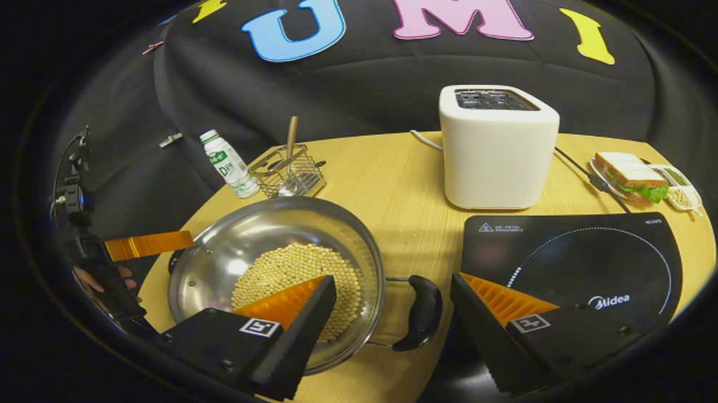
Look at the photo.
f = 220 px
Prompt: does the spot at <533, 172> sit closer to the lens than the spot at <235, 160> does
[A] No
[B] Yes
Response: [B]

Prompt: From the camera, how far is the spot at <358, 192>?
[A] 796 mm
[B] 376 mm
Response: [B]

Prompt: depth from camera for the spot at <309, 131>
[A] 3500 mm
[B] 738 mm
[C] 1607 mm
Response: [B]

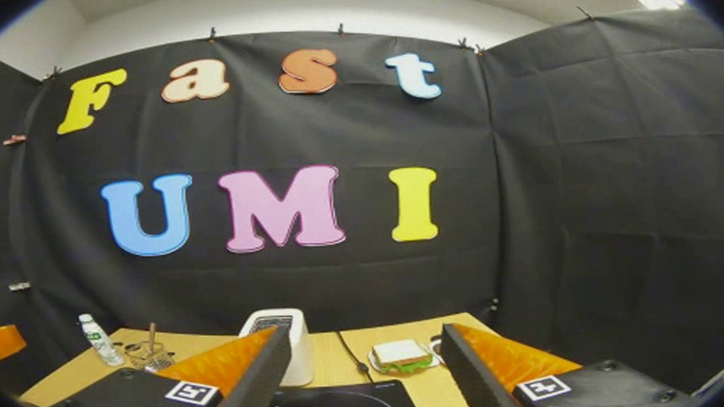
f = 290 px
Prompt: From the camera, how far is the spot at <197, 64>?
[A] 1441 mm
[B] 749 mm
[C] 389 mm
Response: [B]

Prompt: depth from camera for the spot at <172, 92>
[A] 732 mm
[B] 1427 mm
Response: [A]

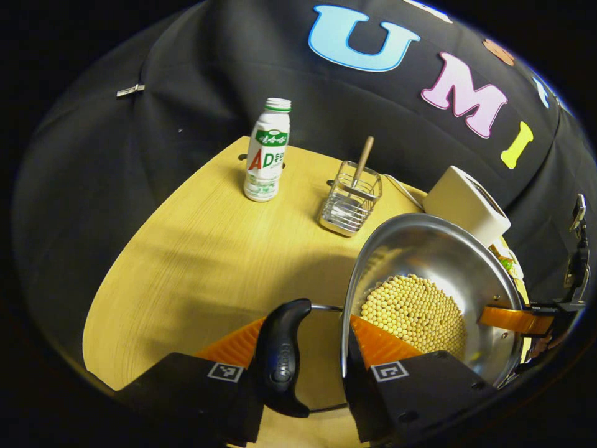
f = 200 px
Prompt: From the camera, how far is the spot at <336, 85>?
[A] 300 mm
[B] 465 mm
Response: [B]

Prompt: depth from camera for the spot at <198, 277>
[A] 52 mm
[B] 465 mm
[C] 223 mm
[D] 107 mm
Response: [C]

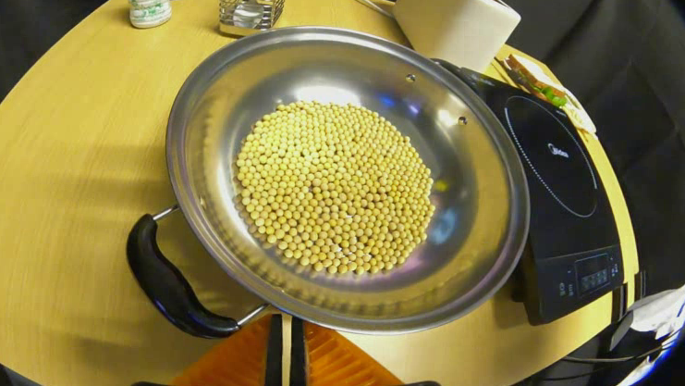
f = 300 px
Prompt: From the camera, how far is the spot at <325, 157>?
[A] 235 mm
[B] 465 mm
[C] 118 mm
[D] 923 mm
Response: [A]

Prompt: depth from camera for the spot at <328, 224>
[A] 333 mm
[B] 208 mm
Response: [B]

